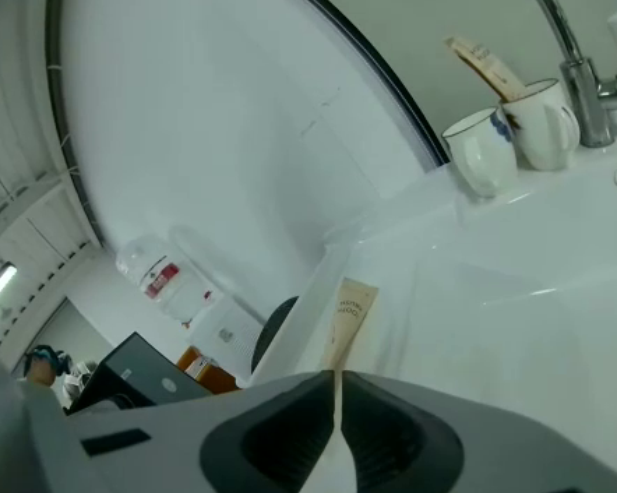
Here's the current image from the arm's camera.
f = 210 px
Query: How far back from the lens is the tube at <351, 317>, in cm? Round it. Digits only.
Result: 23
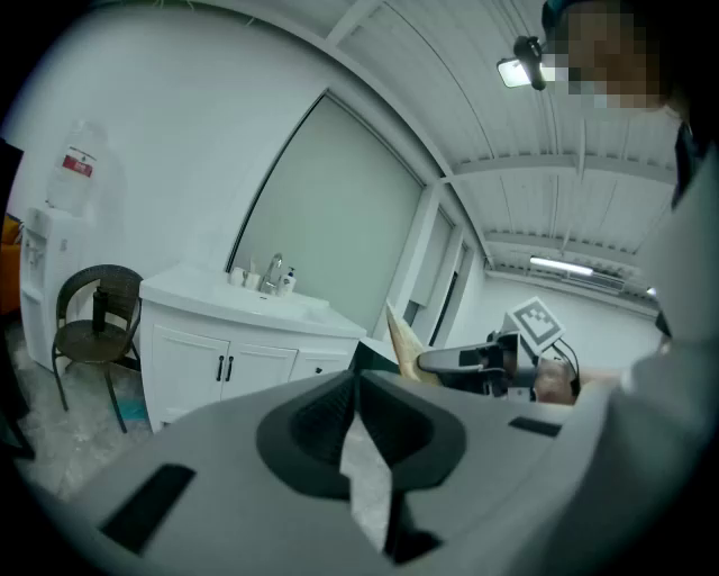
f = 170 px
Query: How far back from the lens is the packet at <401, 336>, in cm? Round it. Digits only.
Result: 24
